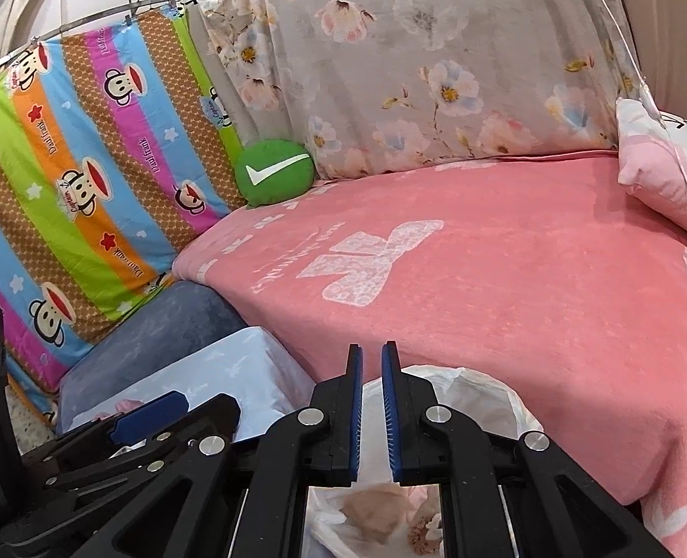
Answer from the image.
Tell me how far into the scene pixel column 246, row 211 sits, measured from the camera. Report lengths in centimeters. 132.9
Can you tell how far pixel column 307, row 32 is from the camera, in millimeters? 850
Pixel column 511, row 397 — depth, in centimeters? 27.6
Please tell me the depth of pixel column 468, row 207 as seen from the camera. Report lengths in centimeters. 61.3
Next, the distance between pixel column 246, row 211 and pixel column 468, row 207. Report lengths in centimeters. 100.3
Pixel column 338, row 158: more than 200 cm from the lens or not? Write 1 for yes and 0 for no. 0
